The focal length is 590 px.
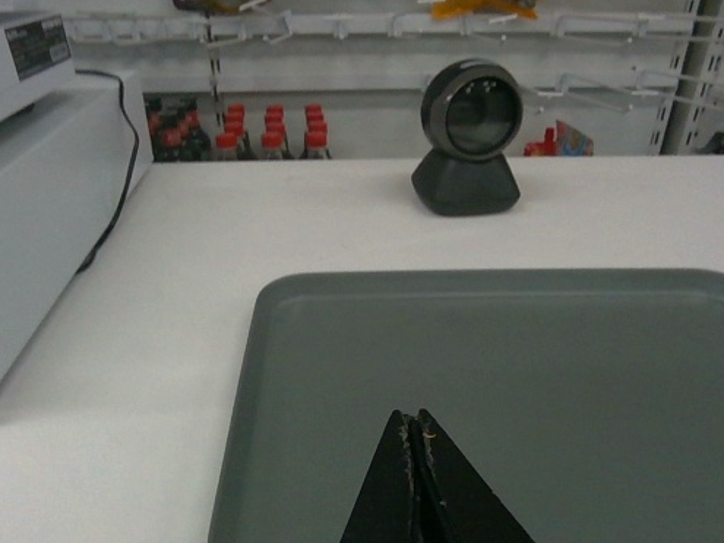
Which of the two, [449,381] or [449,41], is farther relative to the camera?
[449,41]

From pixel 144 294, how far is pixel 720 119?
3.939 ft

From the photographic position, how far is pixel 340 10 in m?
1.078

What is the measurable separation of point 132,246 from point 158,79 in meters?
0.720

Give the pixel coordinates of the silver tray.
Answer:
[546,416]

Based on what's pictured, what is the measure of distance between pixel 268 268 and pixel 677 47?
1.069m

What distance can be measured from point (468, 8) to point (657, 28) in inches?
14.67

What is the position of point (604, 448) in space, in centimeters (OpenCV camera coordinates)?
(12.5, 9.2, 30.2)

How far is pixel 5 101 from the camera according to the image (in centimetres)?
37.5

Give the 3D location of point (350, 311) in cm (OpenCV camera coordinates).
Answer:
(-0.9, 2.8, 41.1)

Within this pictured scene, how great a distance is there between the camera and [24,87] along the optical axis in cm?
40.0

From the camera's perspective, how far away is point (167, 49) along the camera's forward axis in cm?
109.4

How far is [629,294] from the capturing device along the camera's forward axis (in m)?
0.433

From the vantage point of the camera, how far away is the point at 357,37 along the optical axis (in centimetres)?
110.6

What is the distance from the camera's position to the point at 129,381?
34.7 cm

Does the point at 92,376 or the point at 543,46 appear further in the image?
the point at 543,46

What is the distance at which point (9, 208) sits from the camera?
34.4cm
